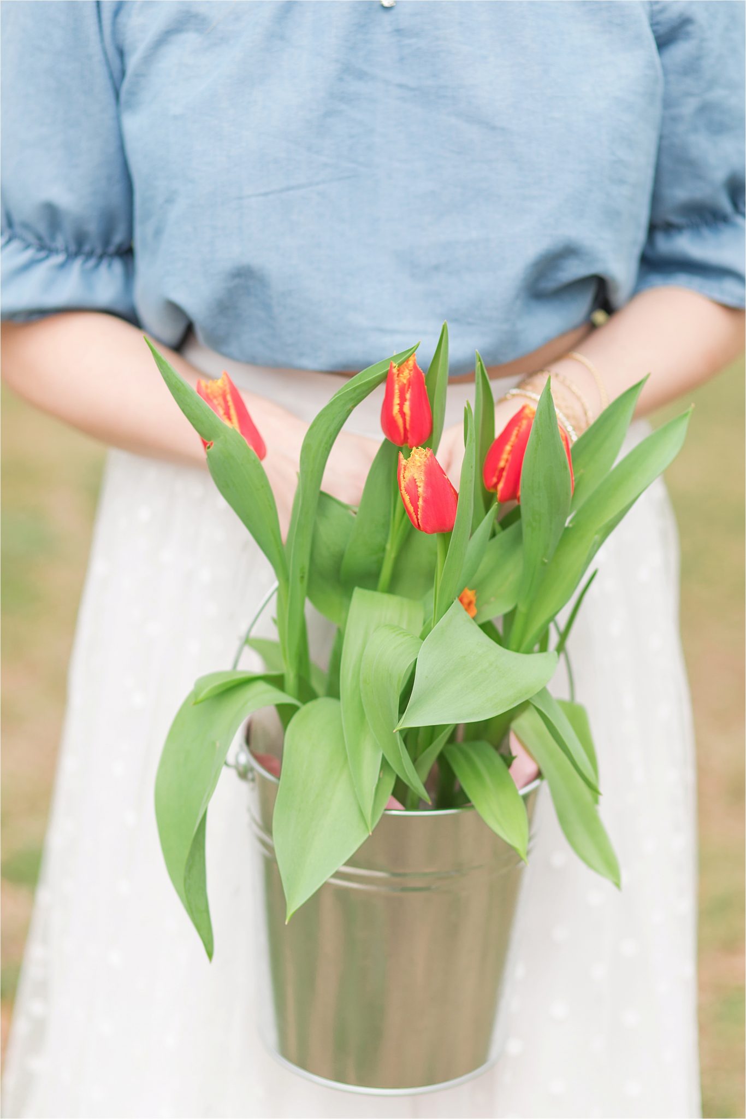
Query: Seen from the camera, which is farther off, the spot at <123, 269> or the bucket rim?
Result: The spot at <123, 269> is more distant.
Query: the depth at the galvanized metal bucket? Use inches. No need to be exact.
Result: Close to 42 in.
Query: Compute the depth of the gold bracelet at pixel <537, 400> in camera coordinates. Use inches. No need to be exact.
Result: About 46 in from the camera.
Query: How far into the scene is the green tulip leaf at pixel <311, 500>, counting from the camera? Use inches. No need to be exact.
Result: It's roughly 41 in from the lens.
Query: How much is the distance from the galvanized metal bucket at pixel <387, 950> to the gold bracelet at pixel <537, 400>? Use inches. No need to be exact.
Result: It's about 15 in.
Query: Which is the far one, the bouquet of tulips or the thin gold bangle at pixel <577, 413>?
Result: the thin gold bangle
